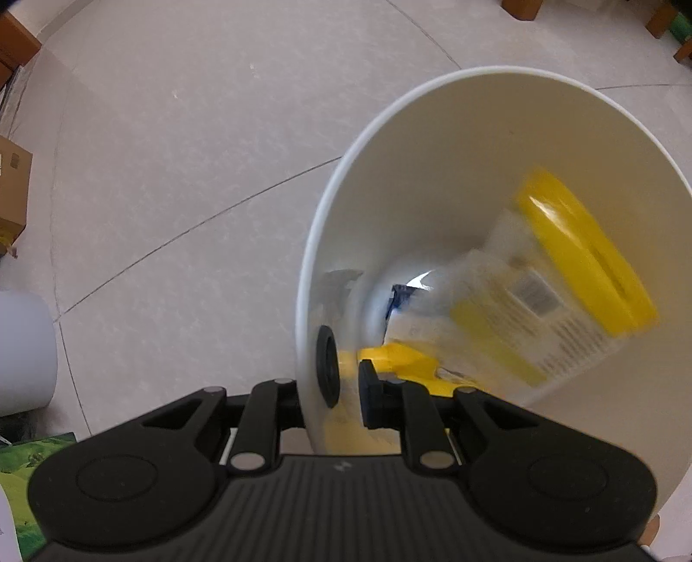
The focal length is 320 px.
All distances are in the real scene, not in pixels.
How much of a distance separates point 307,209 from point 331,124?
0.436ft

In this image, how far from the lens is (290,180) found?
0.385 meters

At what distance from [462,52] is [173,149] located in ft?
1.650

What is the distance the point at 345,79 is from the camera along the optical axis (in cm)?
40.2

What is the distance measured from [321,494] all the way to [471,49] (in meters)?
0.628

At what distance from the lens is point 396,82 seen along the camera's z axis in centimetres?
39.8

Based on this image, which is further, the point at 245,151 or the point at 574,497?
the point at 245,151

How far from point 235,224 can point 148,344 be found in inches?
7.89

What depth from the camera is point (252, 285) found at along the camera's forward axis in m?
0.373

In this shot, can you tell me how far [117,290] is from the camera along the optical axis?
0.380m

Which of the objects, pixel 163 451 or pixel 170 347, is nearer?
pixel 163 451

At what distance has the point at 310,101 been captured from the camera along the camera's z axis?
39.9 cm

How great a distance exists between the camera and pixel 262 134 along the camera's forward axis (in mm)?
396

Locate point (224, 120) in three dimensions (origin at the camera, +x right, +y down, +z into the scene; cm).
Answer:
(-18.0, -26.1, 40.2)

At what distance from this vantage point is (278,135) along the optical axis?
0.394m

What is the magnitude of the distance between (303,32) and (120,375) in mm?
632

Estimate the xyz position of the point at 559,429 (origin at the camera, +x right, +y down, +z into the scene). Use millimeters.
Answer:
(56, 35, 64)

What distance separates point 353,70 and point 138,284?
44.7 centimetres

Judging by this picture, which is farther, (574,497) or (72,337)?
(72,337)

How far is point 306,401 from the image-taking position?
0.093 m

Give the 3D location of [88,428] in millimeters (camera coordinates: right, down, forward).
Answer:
(-419, 218, 361)
